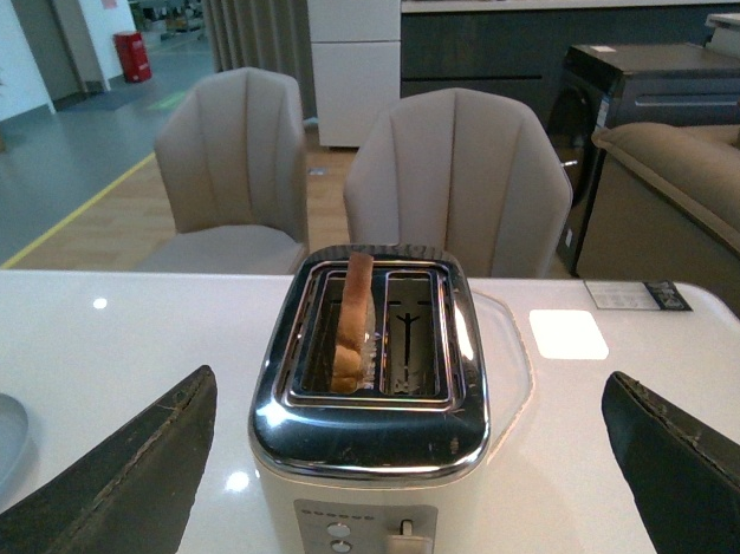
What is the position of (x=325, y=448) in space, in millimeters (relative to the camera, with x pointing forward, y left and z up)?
(270, 26, -99)

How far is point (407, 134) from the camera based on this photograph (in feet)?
3.515

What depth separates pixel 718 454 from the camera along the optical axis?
0.073m

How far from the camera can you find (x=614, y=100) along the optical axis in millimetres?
1727

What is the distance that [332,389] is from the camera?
0.324m

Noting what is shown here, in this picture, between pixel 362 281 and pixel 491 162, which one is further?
pixel 491 162

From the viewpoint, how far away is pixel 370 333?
34.2 cm

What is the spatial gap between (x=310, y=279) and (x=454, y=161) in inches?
30.56

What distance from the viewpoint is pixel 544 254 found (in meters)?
1.064

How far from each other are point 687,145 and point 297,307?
1.400 meters

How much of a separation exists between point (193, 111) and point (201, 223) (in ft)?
1.165

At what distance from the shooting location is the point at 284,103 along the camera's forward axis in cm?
134.9

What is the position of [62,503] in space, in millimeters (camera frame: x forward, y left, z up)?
(63, 42, -31)

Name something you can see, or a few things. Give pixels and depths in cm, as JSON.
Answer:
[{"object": "bread", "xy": [352, 319], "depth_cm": 32.6}, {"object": "toaster", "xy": [370, 429], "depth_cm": 27.8}]

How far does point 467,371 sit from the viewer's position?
319 mm

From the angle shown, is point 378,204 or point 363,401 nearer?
point 363,401

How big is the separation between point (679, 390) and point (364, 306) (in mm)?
445

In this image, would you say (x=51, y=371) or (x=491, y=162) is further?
(x=491, y=162)
